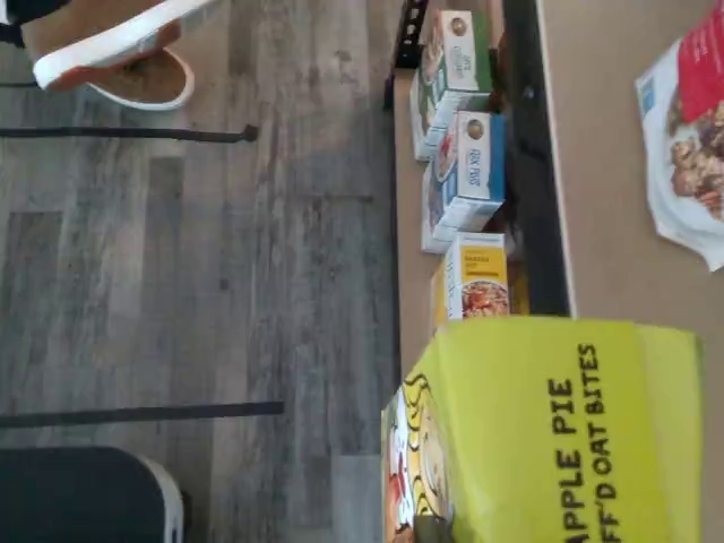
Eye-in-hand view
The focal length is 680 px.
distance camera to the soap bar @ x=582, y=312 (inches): Not in this picture.
